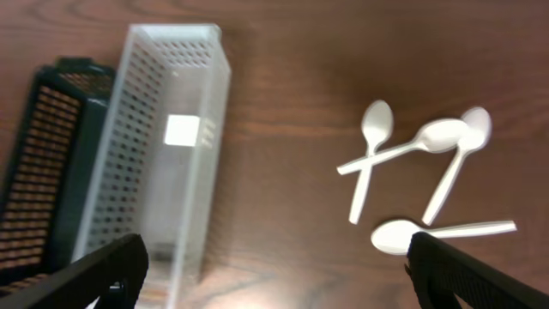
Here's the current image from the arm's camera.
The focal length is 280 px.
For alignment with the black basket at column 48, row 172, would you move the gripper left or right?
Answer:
left
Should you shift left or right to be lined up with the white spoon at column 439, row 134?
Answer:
right
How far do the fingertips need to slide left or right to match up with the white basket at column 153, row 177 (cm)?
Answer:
18 cm to the left
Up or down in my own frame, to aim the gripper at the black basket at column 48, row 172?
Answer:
down
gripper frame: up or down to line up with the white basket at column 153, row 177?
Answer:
down
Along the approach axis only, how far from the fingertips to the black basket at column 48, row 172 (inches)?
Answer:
11 in
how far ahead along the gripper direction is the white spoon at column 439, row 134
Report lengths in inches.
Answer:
10 in
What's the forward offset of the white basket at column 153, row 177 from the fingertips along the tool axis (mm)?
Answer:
280 mm
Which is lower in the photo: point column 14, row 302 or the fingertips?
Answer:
point column 14, row 302
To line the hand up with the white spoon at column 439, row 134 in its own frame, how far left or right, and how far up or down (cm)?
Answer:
21 cm to the right, 6 cm down
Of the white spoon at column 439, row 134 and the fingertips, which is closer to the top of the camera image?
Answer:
the white spoon at column 439, row 134
